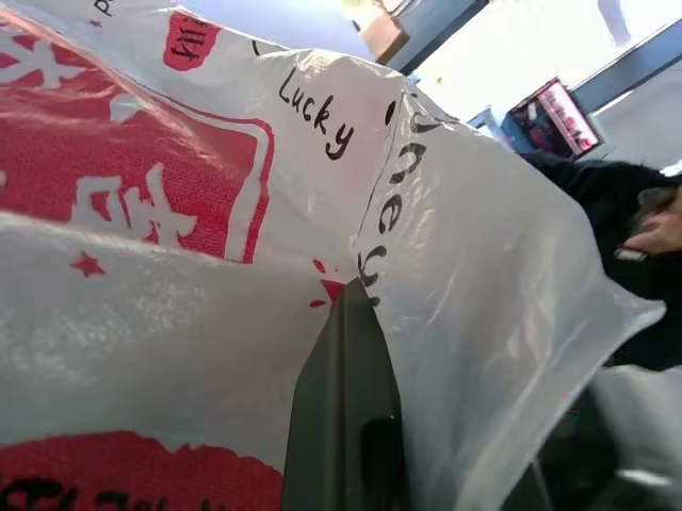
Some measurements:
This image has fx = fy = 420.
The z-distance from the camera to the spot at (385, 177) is 9.0 cm.
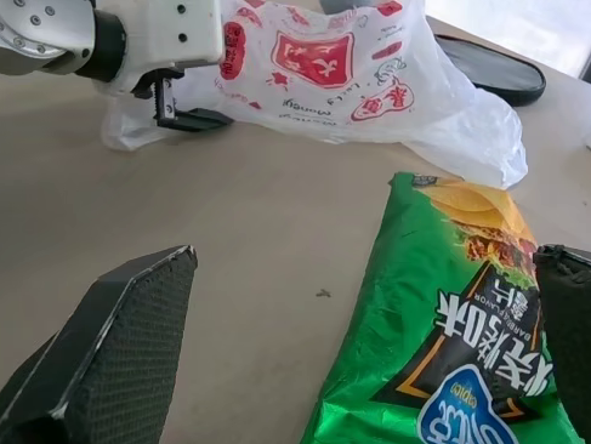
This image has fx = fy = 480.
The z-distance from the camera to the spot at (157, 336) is 8.2 cm.
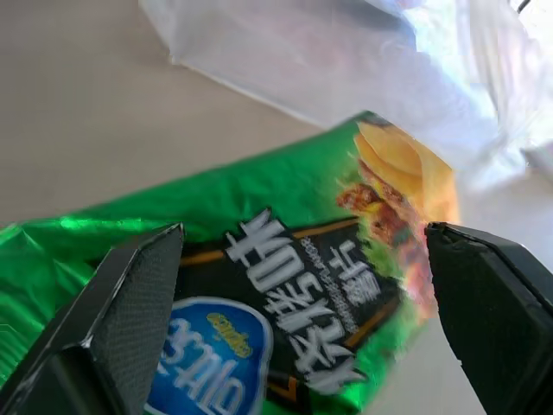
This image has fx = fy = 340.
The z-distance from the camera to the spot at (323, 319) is 11.2 cm.
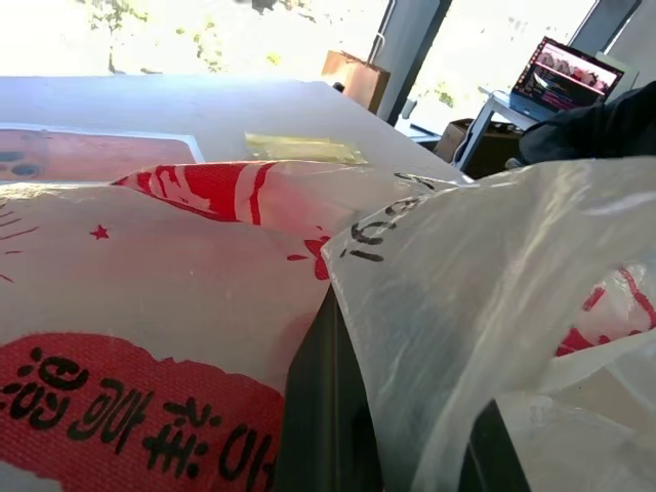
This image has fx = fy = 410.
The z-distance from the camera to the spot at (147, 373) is 8.4 cm.
